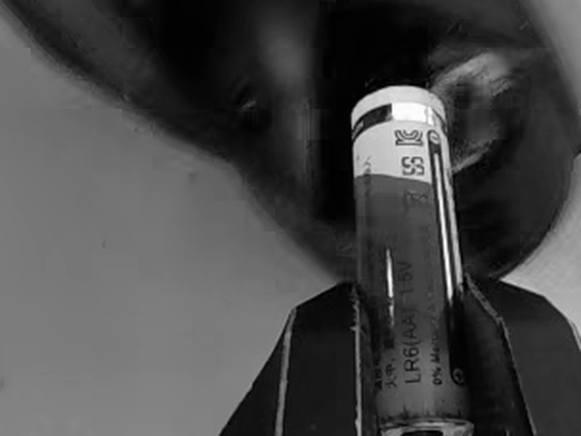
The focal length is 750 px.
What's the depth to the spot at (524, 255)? 0.130 metres
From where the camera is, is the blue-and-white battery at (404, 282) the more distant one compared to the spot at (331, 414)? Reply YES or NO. YES
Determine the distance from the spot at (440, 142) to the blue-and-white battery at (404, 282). 0.026 metres
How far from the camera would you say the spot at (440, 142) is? 0.107 metres
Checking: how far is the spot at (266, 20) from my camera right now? 0.129 metres
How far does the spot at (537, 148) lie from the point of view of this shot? 0.123 metres
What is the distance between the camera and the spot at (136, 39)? 0.132 metres
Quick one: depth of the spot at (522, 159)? 0.123 metres
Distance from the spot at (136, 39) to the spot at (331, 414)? 0.086 metres
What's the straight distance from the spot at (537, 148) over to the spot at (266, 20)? 0.051 metres
